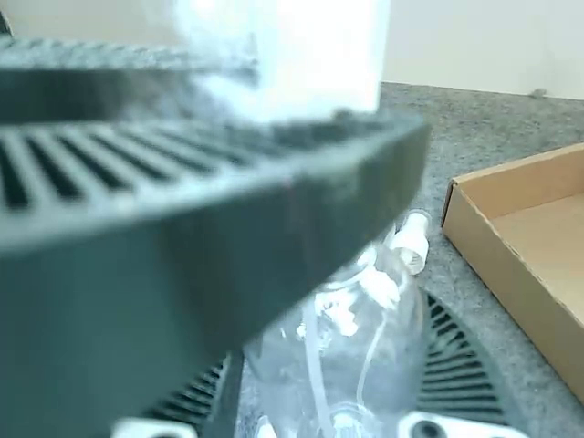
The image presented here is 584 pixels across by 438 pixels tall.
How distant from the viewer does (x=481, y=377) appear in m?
0.085

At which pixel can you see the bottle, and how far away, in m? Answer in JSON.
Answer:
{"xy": [365, 309], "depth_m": 0.090}

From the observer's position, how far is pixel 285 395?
0.100 meters

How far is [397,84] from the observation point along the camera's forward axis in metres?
0.440

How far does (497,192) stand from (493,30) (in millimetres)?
201

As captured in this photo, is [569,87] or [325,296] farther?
[569,87]

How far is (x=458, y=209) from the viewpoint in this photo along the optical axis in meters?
0.245

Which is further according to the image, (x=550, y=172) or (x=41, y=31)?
(x=41, y=31)

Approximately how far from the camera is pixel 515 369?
0.201 meters

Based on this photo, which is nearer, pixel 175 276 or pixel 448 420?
pixel 175 276

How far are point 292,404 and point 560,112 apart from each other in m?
0.384

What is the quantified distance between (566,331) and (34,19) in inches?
29.17

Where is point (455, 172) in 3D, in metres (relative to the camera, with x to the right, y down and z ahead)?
(0.119, -0.036, 0.320)

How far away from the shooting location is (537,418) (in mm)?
184

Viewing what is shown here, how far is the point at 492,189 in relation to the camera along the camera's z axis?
0.256 metres

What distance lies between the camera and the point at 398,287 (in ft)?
0.310

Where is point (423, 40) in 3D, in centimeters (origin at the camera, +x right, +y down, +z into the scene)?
(11.9, -17.6, 40.6)
